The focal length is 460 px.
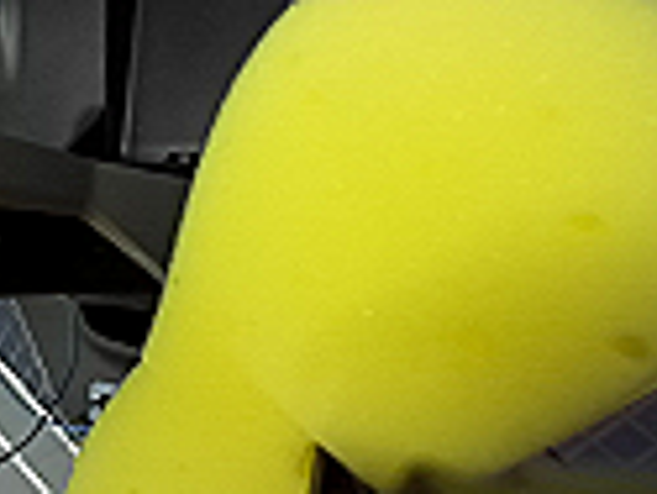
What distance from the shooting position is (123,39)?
1.451ft

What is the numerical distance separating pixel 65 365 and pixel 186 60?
347 millimetres

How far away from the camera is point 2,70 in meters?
0.466

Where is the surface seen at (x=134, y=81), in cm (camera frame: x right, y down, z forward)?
(-19.9, -17.0, 45.2)

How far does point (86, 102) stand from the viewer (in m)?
0.433

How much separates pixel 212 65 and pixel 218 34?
1.15 inches

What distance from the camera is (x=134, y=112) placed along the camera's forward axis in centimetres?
45.3

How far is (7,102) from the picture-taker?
0.468 m

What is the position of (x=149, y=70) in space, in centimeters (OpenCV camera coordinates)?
(-18.1, -17.9, 44.9)

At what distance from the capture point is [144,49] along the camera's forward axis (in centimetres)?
45.2

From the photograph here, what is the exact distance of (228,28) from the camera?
16.44 inches

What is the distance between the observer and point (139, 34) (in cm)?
45.3
